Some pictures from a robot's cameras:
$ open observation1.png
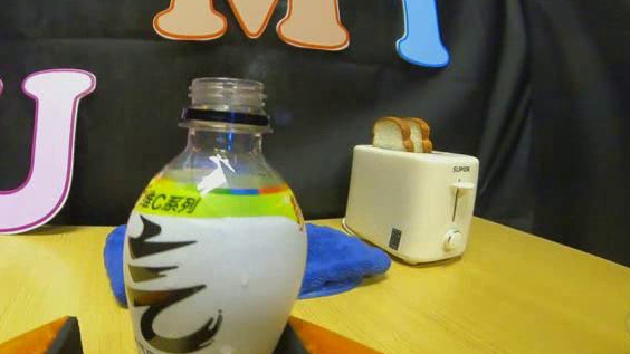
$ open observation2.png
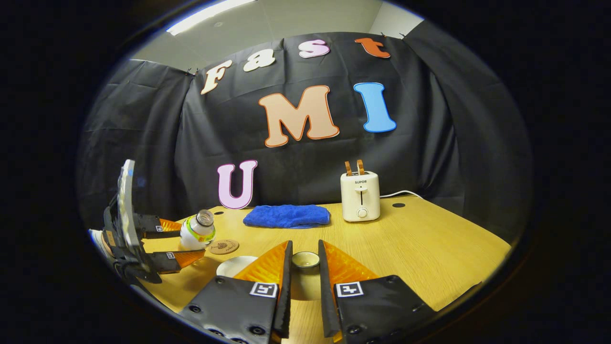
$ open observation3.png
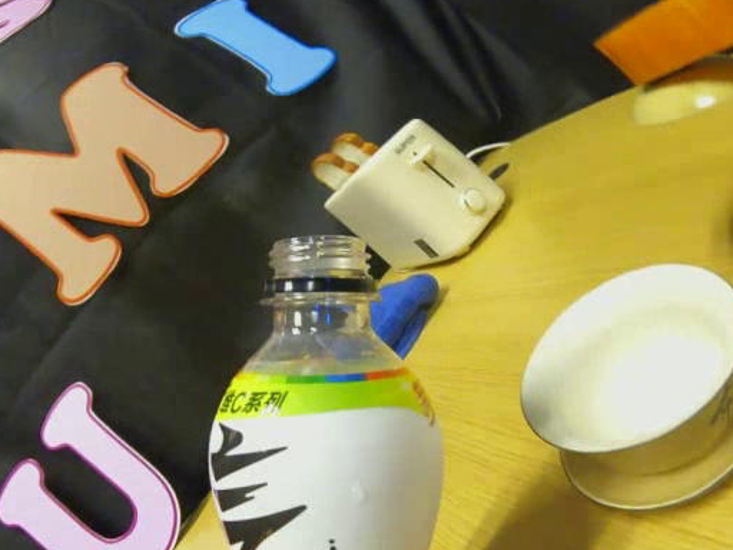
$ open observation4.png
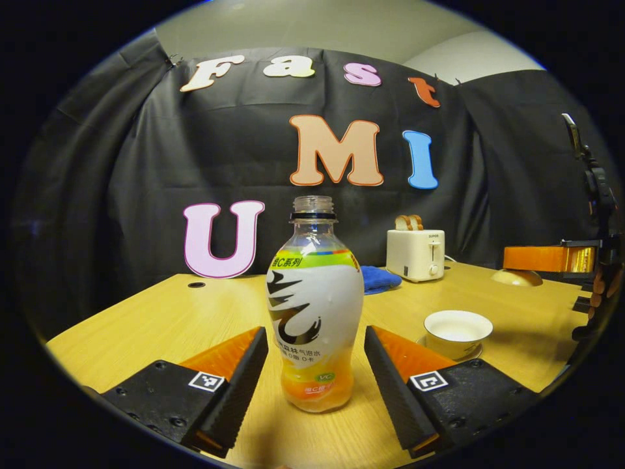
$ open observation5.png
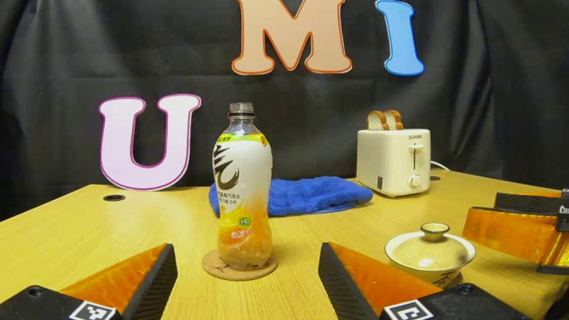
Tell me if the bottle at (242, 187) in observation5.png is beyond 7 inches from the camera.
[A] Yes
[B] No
A
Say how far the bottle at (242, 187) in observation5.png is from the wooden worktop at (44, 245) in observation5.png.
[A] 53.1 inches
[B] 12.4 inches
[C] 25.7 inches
B
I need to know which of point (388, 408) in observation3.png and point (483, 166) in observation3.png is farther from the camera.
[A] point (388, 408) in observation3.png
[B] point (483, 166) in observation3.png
B
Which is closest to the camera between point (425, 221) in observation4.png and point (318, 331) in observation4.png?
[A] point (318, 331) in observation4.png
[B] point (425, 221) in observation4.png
A
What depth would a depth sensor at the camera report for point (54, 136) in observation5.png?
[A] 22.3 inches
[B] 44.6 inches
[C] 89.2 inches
A
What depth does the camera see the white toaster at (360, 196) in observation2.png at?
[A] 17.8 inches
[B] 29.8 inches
A
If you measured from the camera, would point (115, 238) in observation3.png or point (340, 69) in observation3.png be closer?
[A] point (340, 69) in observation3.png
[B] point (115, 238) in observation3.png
B
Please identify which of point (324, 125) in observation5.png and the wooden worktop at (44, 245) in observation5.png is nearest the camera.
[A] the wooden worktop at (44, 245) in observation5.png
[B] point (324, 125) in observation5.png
A
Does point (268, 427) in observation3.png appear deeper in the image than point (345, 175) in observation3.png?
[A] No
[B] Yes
A
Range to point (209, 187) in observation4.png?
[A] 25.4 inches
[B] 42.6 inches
A
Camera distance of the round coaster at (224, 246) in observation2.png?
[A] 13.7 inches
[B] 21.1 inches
A
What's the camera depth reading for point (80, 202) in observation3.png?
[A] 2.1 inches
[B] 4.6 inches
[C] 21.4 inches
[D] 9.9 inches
C
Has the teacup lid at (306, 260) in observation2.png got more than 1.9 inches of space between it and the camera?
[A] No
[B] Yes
B
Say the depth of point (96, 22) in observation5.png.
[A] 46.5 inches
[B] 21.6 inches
B
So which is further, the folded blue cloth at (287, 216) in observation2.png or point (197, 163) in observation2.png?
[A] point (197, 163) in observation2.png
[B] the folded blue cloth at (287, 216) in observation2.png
A
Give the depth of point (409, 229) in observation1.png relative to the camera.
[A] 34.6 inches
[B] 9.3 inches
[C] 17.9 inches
C
